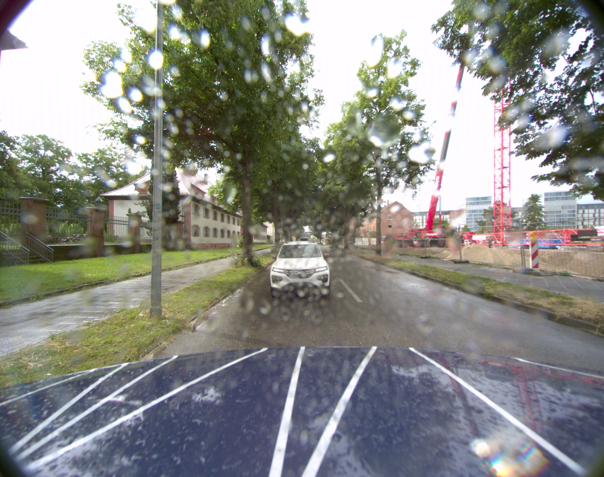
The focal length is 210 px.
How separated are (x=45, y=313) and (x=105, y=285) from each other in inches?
85.7

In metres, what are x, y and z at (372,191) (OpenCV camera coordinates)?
(8.29, -5.85, 25.28)

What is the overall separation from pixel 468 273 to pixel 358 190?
16.5 m

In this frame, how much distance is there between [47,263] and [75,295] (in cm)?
995

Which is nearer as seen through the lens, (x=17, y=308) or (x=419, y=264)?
(x=17, y=308)

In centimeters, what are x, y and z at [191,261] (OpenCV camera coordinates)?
(-700, 126, 1324)

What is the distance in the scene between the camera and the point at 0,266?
10524 millimetres

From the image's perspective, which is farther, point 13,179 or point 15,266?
point 13,179

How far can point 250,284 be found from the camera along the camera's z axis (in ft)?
26.8

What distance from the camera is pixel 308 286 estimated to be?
5259 mm

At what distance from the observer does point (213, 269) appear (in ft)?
37.1

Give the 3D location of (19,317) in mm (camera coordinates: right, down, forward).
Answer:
(-5784, 1570, 4329)

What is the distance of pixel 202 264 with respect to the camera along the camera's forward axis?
13.0 meters

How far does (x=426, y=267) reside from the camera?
35.7ft

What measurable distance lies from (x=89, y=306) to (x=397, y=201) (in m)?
66.9

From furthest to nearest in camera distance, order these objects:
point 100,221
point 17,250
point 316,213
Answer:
point 316,213
point 100,221
point 17,250

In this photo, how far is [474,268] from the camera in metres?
10.7

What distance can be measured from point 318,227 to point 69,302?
7569 cm

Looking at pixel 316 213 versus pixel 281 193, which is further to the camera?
pixel 316 213

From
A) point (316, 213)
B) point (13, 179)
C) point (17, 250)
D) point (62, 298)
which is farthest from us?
point (316, 213)

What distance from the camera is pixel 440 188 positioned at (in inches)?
1722

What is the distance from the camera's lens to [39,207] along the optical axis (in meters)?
12.1

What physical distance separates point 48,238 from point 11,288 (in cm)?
1019
